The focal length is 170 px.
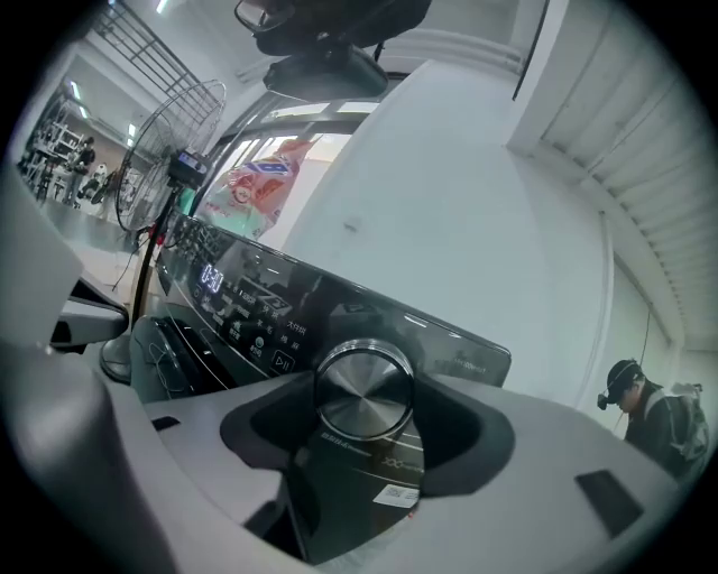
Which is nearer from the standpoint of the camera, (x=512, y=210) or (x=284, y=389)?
(x=284, y=389)

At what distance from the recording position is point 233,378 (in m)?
0.127

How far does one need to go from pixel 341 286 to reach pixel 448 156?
147.6 cm

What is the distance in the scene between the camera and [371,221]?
102.3cm

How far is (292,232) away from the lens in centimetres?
110.4

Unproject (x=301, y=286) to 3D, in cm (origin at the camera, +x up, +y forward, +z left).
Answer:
(0.4, 13.3, 5.0)

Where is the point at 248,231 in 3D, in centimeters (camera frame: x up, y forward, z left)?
(9.7, 23.8, 18.6)

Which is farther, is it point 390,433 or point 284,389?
point 390,433

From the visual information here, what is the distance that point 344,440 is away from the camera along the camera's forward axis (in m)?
0.102

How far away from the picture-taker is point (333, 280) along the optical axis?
0.131m

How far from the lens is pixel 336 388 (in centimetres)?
9.5

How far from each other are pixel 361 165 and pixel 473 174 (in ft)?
2.693

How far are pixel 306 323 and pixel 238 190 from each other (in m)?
0.258

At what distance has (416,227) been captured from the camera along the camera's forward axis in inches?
38.12

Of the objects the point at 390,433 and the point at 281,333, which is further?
the point at 281,333

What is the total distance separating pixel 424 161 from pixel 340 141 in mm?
1294

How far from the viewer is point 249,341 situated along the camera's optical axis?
12.6cm

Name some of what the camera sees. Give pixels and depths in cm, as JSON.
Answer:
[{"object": "washing machine", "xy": [449, 352], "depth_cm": 10.6}, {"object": "display", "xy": [211, 278], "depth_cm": 14.8}, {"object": "dial", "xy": [362, 388], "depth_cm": 9.4}]
